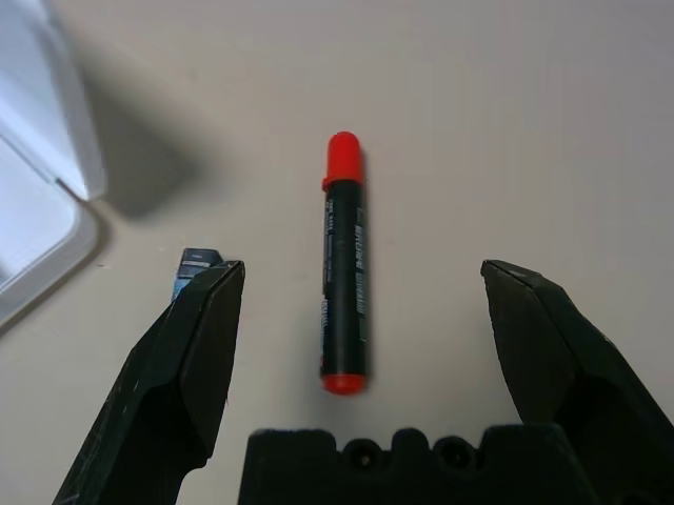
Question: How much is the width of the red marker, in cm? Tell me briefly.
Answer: I'd put it at 1.9 cm.

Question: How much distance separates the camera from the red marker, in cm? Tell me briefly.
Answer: The red marker sits about 17.7 cm away.

